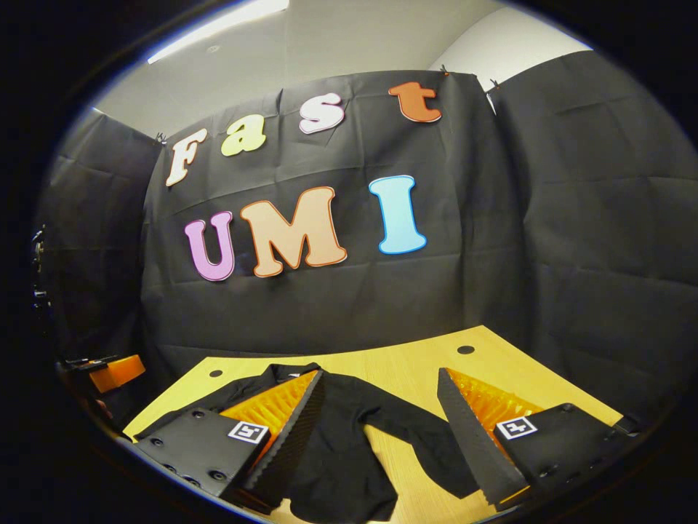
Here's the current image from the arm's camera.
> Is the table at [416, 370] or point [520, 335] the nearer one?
the table at [416, 370]
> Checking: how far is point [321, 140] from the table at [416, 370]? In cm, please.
90.7 cm
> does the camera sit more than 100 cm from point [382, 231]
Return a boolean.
false
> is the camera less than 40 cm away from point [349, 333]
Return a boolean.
false
